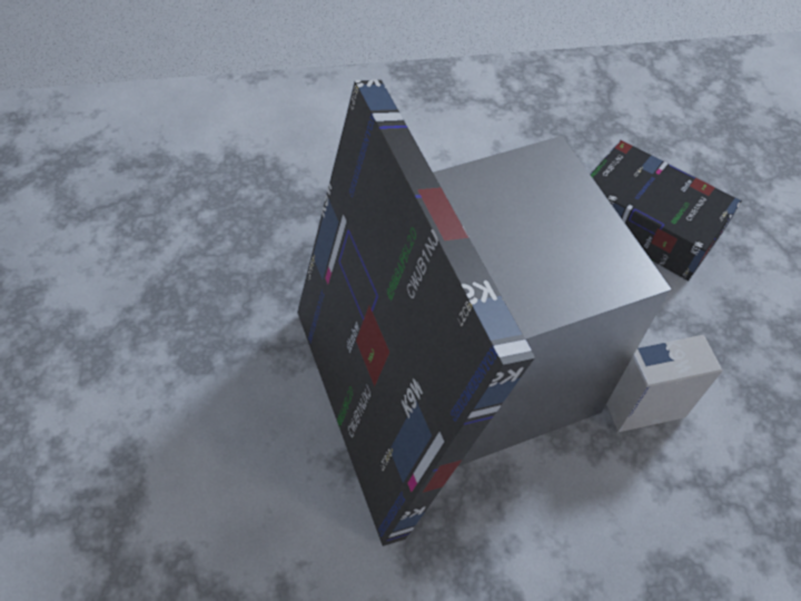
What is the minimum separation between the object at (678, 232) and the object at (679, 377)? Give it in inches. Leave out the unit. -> 3
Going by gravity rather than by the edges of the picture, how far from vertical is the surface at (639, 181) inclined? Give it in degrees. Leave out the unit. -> 90
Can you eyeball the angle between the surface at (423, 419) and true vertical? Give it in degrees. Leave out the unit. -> 15
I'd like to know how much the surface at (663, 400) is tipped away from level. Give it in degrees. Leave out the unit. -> 90
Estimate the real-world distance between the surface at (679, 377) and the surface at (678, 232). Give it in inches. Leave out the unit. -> 5
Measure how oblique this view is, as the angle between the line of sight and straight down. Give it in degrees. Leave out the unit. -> 33
